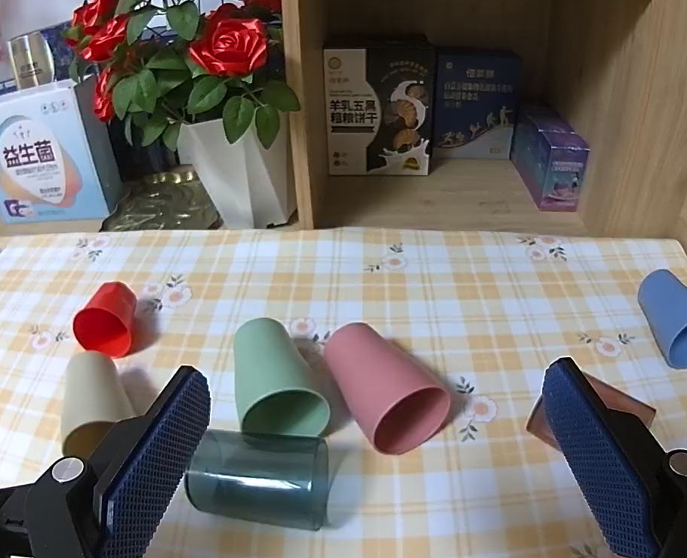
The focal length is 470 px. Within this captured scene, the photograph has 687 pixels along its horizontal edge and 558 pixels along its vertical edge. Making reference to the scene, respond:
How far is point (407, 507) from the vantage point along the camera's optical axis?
325 mm

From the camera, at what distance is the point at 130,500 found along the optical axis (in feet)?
0.245

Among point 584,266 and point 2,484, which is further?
point 584,266

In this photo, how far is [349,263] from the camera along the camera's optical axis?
1.852 feet

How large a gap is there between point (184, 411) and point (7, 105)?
0.785 m

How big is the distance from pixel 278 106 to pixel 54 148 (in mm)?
440

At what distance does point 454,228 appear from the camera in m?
0.660

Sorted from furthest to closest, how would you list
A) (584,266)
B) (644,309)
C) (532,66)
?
(532,66) > (584,266) > (644,309)

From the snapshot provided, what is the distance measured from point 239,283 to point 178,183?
0.370 m

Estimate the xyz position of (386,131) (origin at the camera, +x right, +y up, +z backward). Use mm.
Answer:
(70, 240, -737)

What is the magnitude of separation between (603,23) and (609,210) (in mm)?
274

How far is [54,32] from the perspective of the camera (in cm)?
62.2

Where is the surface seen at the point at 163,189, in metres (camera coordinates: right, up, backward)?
(-0.328, 0.157, -0.794)

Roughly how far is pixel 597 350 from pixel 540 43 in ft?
2.002

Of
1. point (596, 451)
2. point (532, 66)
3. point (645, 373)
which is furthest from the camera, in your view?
point (532, 66)

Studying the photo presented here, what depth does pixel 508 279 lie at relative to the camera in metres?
0.531

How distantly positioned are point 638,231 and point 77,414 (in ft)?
2.343

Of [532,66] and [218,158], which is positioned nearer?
[218,158]

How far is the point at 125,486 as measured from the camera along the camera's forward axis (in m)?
0.074

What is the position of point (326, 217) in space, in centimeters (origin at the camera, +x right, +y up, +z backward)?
(-2.5, 9.1, -68.9)

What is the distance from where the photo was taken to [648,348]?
425 millimetres

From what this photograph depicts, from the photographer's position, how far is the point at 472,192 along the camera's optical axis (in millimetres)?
737
